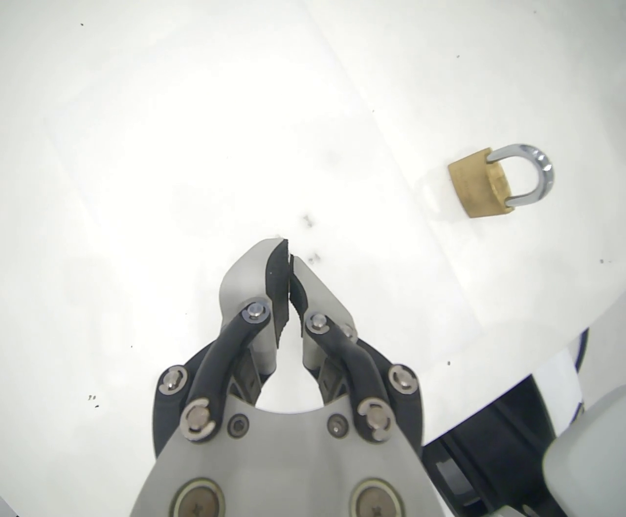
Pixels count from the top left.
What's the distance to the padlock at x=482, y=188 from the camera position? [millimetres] Approximately 152 mm.
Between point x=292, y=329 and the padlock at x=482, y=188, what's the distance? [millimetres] Straight line: 166 mm.
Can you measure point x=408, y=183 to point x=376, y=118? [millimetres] It's about 53 mm.
